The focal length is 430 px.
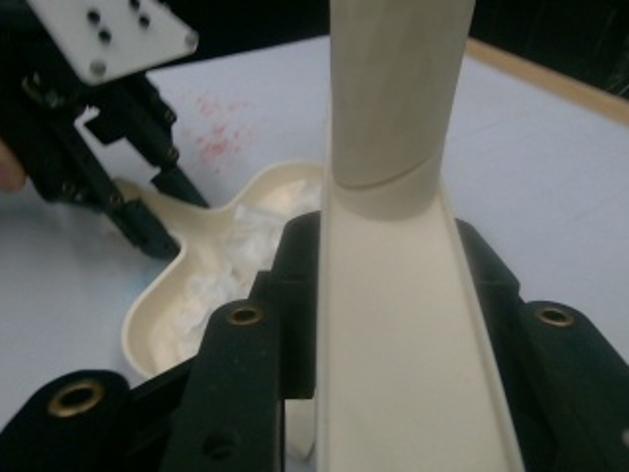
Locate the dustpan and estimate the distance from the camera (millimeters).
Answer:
(221, 266), 251 millimeters

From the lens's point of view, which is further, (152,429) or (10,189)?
(10,189)

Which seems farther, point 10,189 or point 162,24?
point 10,189

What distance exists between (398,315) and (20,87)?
0.662 ft

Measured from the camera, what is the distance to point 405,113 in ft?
0.258

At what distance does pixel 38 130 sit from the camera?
0.199 metres

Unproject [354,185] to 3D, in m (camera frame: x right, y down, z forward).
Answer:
(0.009, -0.011, 0.094)

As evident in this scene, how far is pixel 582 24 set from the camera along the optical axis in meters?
1.308

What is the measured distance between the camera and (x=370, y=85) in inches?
3.00

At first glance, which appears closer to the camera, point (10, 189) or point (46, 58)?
point (46, 58)

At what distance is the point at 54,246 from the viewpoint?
27.1 centimetres

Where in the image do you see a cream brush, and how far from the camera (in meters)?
[388,325], 0.074 meters

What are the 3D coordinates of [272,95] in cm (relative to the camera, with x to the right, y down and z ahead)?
(-4.0, -13.7, 42.0)

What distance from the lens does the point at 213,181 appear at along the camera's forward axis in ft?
1.036

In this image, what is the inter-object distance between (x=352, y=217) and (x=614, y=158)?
1.108ft

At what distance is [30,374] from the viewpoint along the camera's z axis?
208mm

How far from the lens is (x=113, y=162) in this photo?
33.9 centimetres

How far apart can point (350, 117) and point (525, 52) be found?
1.544m
